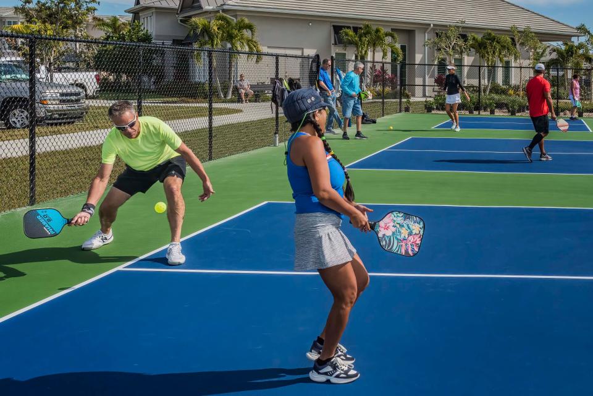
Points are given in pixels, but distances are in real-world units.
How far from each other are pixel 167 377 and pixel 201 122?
19829 millimetres

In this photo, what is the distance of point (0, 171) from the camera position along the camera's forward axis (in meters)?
14.3

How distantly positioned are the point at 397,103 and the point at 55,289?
3584cm

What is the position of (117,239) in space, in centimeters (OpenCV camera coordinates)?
(-205, 47, 873)

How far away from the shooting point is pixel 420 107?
38.7m

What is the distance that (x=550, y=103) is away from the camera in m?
15.0

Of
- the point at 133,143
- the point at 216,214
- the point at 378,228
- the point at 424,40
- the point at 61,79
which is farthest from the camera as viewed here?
the point at 424,40

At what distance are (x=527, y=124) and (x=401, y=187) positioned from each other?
17.0 metres

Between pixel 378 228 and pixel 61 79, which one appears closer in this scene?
pixel 378 228

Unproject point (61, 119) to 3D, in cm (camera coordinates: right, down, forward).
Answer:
(-595, -199, 1925)

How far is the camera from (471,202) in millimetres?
11016

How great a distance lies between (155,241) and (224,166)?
21.2 ft

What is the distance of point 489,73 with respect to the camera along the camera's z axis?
5091 cm

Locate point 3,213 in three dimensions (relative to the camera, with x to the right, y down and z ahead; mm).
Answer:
(-3927, 203, 10195)

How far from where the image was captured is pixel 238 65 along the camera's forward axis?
3997 cm

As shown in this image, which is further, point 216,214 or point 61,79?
point 61,79

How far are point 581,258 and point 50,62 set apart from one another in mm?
23320

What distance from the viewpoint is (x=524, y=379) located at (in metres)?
4.66

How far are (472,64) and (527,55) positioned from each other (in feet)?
13.7

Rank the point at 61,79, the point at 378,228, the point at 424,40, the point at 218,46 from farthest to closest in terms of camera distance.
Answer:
the point at 424,40
the point at 218,46
the point at 61,79
the point at 378,228

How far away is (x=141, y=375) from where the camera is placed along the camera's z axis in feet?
15.5

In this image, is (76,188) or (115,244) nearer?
(115,244)

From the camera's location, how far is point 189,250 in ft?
26.6
